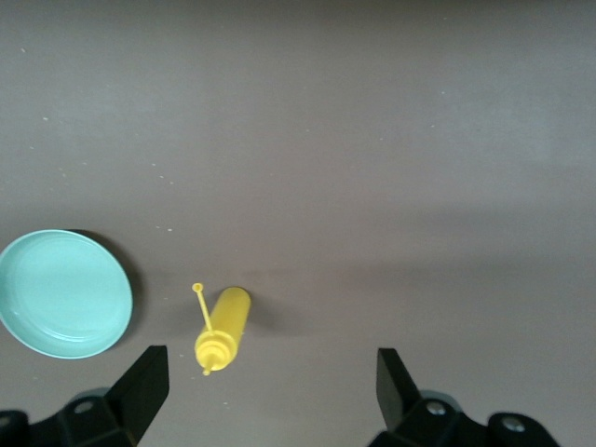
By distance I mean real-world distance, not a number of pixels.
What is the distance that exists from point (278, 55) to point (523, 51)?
0.33m

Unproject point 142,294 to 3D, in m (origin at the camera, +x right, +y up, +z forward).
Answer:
(-0.238, -0.105, 0.542)

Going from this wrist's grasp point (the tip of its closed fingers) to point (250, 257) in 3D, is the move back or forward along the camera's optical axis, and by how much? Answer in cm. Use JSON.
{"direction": "forward", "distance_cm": 36.7}

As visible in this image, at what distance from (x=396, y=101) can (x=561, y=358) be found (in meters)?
0.48

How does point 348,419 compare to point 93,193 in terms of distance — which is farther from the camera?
point 348,419

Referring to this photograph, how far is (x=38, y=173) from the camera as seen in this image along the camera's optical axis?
505 millimetres

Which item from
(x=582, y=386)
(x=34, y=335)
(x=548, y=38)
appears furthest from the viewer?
(x=582, y=386)

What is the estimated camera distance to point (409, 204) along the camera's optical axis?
51.8cm

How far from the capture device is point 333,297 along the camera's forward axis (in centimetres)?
54.3

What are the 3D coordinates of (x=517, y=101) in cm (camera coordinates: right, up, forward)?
(29.9, 17.1, 49.3)

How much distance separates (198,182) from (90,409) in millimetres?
429

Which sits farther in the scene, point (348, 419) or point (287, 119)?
point (348, 419)

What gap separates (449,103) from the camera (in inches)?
19.38

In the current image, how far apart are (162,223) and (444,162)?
413mm

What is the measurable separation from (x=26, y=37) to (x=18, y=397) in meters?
0.54

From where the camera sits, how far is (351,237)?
52.6 cm

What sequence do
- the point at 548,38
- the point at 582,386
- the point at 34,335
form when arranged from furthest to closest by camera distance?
the point at 582,386
the point at 34,335
the point at 548,38

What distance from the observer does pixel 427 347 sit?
56.3 centimetres

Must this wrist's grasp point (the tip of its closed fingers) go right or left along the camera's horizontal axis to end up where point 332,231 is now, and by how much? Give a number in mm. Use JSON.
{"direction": "right", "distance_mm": 58}

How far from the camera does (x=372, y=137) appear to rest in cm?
49.9

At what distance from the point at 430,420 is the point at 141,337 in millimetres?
551

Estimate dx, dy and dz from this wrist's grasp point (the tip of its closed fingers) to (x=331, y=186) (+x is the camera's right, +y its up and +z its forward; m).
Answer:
(0.054, 0.114, 0.348)

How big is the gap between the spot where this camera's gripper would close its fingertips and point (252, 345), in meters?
0.42

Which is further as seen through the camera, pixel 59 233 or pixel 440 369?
pixel 440 369

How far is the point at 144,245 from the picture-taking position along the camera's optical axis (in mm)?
527

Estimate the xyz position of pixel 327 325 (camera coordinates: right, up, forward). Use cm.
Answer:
(4.1, -15.4, 55.2)

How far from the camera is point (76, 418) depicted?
0.10m
